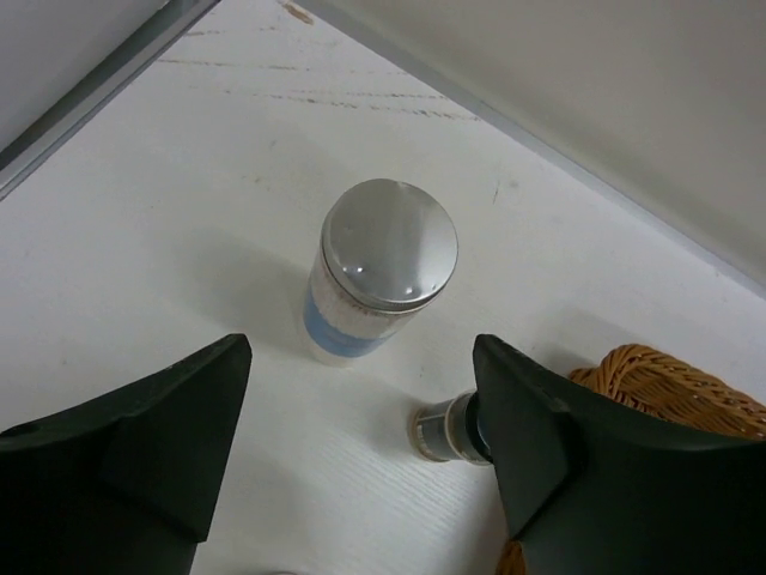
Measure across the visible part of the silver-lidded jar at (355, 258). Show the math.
Physical size ≈ 5.3 cm
Endpoints: (323, 226), (412, 315)
Apparent size = √((412 - 323)² + (315 - 226)²) = 126 px
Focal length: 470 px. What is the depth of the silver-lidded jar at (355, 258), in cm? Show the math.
Distance from the camera = focal length × physical size / apparent size = 470 × 5.3 / 126 = 19.8 cm
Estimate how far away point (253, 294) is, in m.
0.33
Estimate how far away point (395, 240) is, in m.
0.19
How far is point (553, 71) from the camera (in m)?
0.40
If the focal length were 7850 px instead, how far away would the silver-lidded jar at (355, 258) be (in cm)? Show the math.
Distance from the camera = focal length × physical size / apparent size = 7850 × 5.3 / 126 = 330.2 cm
